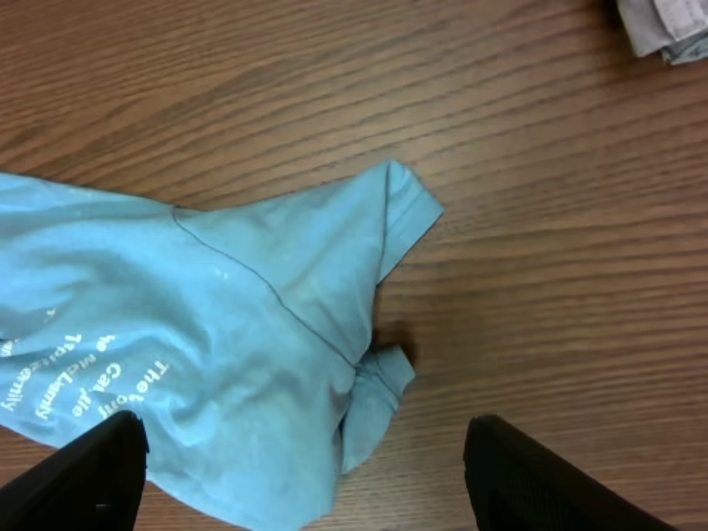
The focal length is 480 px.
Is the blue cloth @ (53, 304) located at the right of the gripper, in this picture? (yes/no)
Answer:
no
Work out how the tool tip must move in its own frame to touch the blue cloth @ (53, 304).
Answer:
left by 14.9 cm, then down by 6.8 cm, then forward by 17.3 cm
